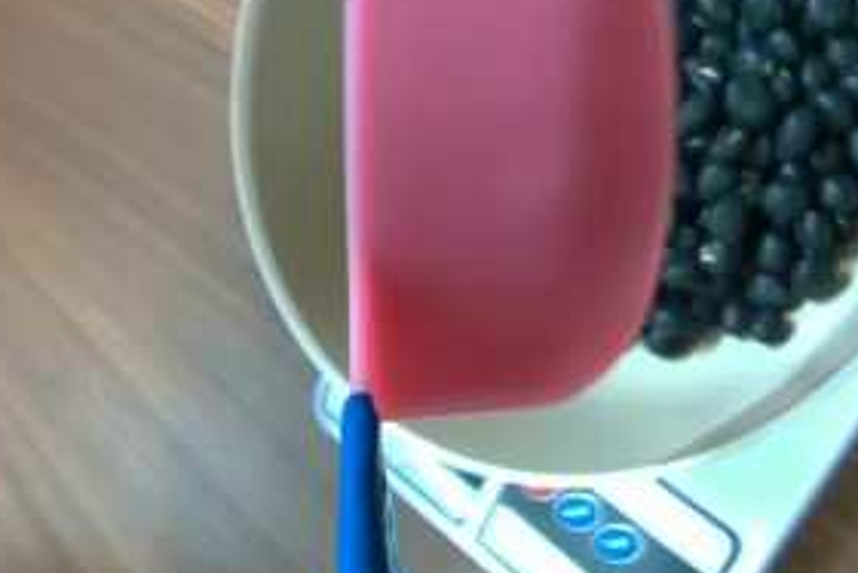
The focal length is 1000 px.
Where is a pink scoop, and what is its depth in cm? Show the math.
Position in the image: (510, 62)
Edge pixels: (347, 121), (672, 121)
Size in pixels = 672 − 347 = 325 px
Physical size ≈ 4.0 cm
Distance = focal length × physical size / size in pixels = 1000 × 4.0 / 325 = 12.3 cm
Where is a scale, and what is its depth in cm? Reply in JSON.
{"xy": [632, 559], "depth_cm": 27.3}
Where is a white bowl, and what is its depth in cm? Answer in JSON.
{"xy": [666, 412], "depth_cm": 21.9}
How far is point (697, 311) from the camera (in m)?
0.230
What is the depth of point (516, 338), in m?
0.122
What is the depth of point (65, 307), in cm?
46.9
